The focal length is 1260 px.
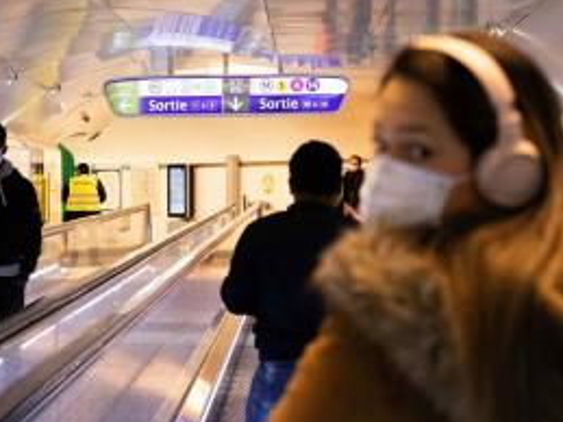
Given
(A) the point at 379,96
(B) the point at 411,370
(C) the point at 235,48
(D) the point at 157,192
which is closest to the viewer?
(B) the point at 411,370

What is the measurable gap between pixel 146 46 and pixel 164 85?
266 cm

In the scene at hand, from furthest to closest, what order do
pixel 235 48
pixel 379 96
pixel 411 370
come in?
pixel 235 48, pixel 379 96, pixel 411 370

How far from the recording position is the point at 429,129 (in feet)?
4.76

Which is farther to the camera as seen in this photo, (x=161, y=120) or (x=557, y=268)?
(x=161, y=120)

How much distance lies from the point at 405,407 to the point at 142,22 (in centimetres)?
1420

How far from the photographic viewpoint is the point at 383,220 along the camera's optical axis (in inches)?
57.0

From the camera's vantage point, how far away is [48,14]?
14.0m

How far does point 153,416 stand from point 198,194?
24618mm

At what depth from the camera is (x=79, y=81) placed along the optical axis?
2180 cm

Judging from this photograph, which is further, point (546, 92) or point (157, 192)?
point (157, 192)

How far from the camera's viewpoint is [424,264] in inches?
52.3

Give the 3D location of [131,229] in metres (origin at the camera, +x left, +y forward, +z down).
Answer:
(2.79, 23.24, 0.34)

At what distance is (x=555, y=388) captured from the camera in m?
1.30

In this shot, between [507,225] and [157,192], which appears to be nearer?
[507,225]

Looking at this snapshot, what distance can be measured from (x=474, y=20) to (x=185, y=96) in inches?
336

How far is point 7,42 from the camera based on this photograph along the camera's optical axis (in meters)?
15.0

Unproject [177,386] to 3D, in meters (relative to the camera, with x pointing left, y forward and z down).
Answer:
(0.63, 7.59, 1.06)

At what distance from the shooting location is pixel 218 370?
876cm

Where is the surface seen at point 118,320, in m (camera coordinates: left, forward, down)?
(0.74, 5.68, 0.50)

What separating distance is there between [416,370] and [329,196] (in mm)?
2987

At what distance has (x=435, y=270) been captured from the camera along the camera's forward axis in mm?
1325

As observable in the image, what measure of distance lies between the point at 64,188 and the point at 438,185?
27271mm
